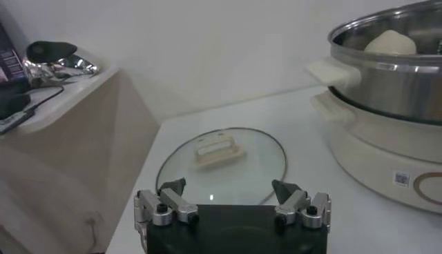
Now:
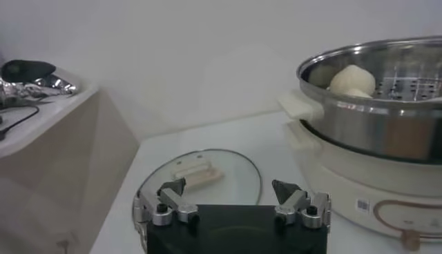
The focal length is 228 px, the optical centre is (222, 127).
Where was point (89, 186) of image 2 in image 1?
[112, 167]
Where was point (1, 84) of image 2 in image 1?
[27, 66]
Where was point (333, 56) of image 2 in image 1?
[369, 21]
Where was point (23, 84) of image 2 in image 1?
[47, 65]
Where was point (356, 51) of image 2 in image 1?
[395, 15]
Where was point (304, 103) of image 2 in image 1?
[338, 68]
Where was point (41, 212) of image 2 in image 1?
[70, 190]
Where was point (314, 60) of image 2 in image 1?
[347, 26]
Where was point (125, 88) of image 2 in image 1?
[144, 67]
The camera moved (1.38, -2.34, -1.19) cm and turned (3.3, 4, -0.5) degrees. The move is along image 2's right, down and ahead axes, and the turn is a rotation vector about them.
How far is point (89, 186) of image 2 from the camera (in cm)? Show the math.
Same point in image 1: (112, 167)
Lens distortion: small
With the camera's turn undone = (112, 167) rotated by (-3.3, -4, 0.5) degrees = (90, 181)
Disparity in y = 181 - 186 = -5 px, too small to triangulate
Depth by eye: about 83.8 cm
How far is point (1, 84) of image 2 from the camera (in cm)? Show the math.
Same point in image 1: (27, 66)
Lens distortion: small
With the camera's turn undone = (27, 66) rotated by (-3.3, -4, 0.5) degrees = (1, 75)
Disparity in y = 75 - 84 = -9 px, too small to triangulate
Depth by eye: about 57.3 cm
